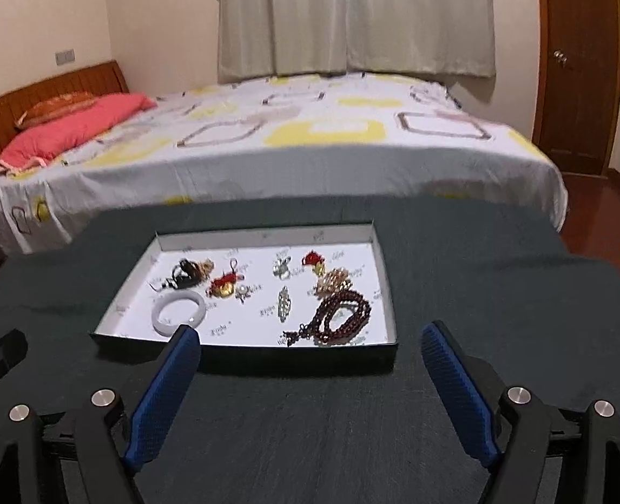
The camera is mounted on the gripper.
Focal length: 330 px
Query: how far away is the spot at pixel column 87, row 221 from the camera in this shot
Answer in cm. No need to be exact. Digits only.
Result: 76
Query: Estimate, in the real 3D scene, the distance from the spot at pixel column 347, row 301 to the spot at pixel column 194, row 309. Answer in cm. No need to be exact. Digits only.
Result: 18
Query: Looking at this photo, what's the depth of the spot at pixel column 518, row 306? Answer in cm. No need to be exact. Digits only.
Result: 33
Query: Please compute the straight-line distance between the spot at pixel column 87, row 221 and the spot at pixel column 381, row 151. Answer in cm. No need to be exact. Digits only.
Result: 77
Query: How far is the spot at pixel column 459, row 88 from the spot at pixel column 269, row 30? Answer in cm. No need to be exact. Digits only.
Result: 119
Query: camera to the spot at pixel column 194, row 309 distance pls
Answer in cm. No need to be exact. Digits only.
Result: 38
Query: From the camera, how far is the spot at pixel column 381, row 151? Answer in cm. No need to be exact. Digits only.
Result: 59
